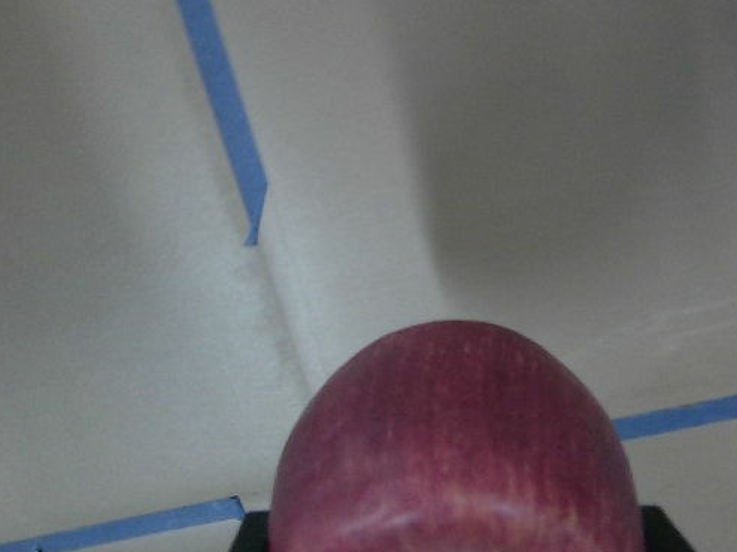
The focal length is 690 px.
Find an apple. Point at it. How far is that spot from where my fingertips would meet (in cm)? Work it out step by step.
Where the fingertips would meet: at (449, 537), depth: about 16.0 cm
Apple: at (452, 507), depth: about 10.5 cm
Forward = object depth - fingertip depth = 10.5 - 16.0 = -5.5 cm
Right of the fingertips: about -0.4 cm
Down from the fingertips: about -2.4 cm
Total distance = sqrt(forward^2 + right^2 + down^2) = sqrt((-5.5)^2 + (-0.4)^2 + (-2.4)^2) = 6.0 cm
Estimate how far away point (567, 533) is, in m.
0.105
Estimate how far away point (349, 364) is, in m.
0.141
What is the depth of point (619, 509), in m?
0.114
